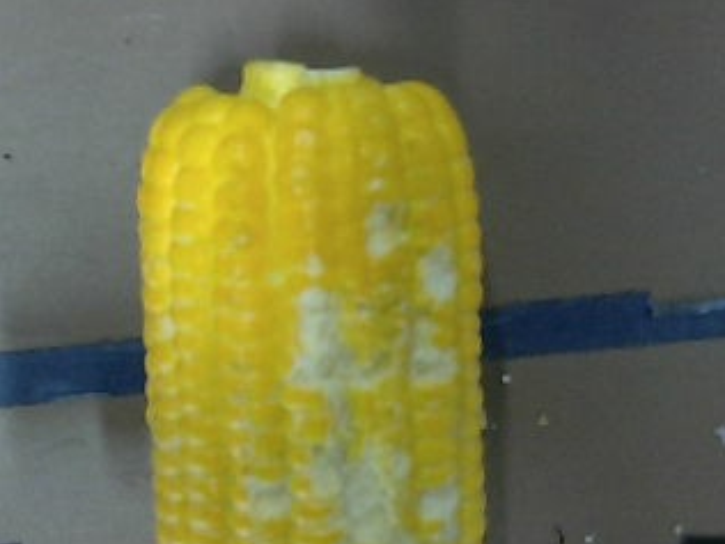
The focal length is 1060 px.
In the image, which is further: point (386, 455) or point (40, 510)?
point (40, 510)

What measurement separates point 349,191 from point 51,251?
0.067 meters

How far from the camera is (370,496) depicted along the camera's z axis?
14.8 centimetres

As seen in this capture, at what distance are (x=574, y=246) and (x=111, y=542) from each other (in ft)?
0.324

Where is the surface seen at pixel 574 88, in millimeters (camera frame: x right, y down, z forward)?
(37, -32, 188)

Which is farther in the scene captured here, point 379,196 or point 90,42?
point 90,42

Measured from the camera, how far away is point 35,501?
0.628ft

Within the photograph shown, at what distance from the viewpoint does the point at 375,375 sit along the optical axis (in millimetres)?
146

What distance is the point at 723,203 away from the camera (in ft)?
0.638

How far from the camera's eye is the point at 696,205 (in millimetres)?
194

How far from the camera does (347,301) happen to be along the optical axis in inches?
5.64

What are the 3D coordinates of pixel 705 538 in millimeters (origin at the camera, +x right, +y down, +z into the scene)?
(45, 35, 149)

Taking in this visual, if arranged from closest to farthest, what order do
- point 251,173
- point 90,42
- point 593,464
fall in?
point 251,173
point 90,42
point 593,464

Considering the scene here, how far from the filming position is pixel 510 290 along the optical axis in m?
0.193

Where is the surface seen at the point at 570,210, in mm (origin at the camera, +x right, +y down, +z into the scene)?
(36, -11, 192)

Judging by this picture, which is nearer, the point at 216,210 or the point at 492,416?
the point at 216,210

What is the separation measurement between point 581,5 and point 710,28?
0.075 ft

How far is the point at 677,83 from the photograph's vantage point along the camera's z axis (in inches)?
7.48

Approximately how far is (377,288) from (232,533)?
0.040 m

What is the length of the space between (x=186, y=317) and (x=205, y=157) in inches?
0.89

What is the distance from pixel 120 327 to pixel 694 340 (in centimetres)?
10.2

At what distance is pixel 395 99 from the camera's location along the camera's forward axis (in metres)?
0.151

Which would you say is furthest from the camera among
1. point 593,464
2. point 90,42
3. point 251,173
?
point 593,464
